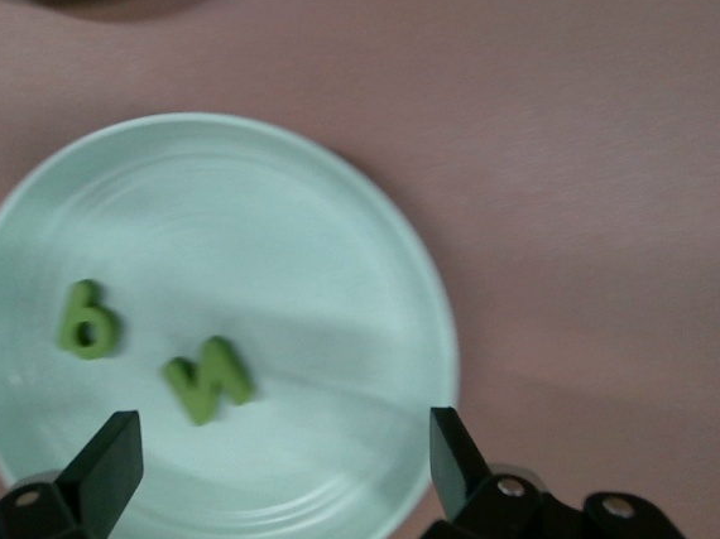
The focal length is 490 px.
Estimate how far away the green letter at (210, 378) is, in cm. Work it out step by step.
True span ≈ 3.1 cm
Edge pixels: (178, 397), (239, 363)
Span in the image = sqrt((239 - 178)^2 + (397 - 363)^2) = 70 px
Distance = focal length * true span / span in the image = 490 * 3.1 / 70 = 21.7 cm
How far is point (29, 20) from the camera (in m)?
0.204
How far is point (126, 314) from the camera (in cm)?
21.2
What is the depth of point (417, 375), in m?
0.195
